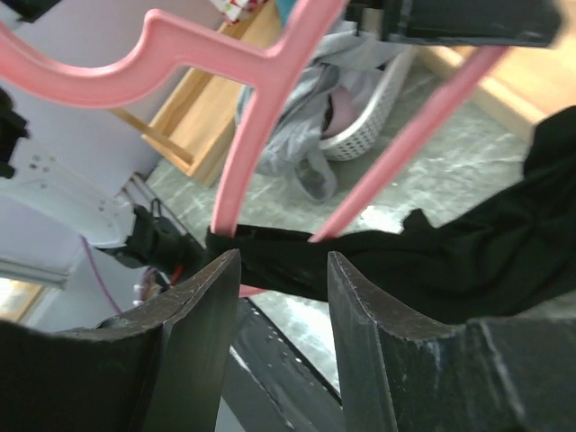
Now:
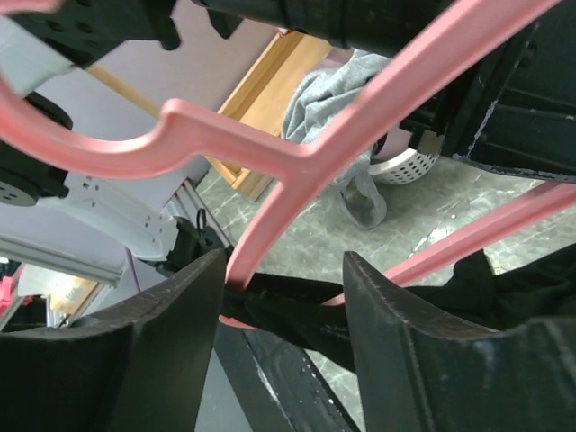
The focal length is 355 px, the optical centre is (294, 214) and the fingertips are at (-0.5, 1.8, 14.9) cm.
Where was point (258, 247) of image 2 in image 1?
[240, 187]
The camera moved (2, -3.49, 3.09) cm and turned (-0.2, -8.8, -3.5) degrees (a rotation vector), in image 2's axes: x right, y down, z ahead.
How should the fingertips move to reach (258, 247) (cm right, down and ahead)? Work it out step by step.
Match in image 1: (240, 187)
Lens distortion: small
Without the rotation = (240, 187) rotated by (0.2, 8.8, 3.5) degrees = (297, 185)
Shift in y = 185 - 247 = -62 px
Pixels from centre = 185 - 214 = -29 px
Depth = (focal length · move down - pixels from centre · move ahead) / shift = (355 · (-3.49) - (-29) · 3.09) / (-62) = (-1238.95 - (-89.61)) / (-62) = -1149.34 / (-62) = 18.5 cm
Right of the camera = (x - centre x) · depth / focal length = (258 - 294) · 18.5 / 355 = -1.9 cm
Down from the camera = (y - centre y) · depth / focal length = (247 - 214) · 18.5 / 355 = 1.7 cm
Offset = (right, down, depth) - fingertips = (-1.9, 1.7, 18.5) - (-0.5, 1.8, 14.9) = (-1.4, -0.1, 3.6) cm
Is that point where the fingertips would close? no
